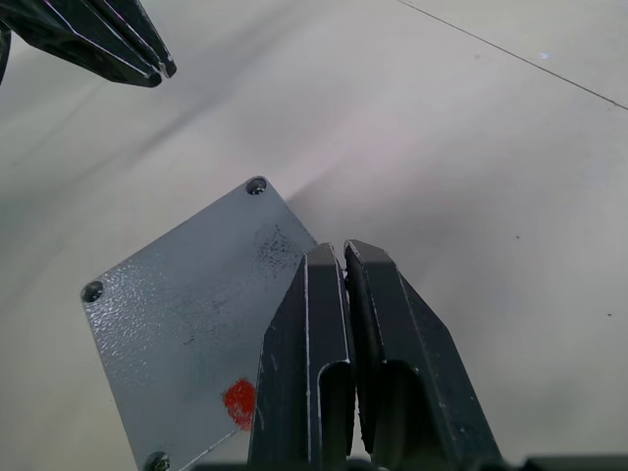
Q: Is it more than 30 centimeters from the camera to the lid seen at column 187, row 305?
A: no
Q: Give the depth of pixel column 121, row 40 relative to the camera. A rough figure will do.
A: 12 centimeters
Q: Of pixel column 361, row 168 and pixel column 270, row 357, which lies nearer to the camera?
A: pixel column 270, row 357
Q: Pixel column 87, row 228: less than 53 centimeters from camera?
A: yes
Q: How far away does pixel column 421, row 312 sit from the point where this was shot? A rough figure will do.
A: 7 centimeters
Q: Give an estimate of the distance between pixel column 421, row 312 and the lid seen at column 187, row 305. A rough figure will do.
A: 8 centimeters
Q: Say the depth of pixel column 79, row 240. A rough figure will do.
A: 22 centimeters
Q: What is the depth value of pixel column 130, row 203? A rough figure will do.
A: 23 centimeters
